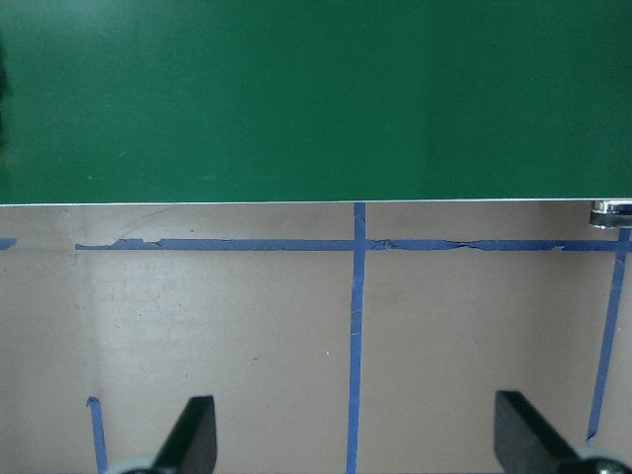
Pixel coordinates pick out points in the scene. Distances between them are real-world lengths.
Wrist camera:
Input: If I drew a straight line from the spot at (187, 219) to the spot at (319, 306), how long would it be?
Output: My estimate is 0.141m.
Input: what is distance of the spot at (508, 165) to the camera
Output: Maybe 0.321m.
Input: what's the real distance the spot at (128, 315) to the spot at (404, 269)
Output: Just about 0.254m.
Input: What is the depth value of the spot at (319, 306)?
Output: Depth: 0.417m.
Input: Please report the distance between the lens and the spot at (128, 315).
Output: 0.416m.
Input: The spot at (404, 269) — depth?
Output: The depth is 0.411m.
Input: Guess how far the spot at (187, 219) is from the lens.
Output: Close to 0.399m.
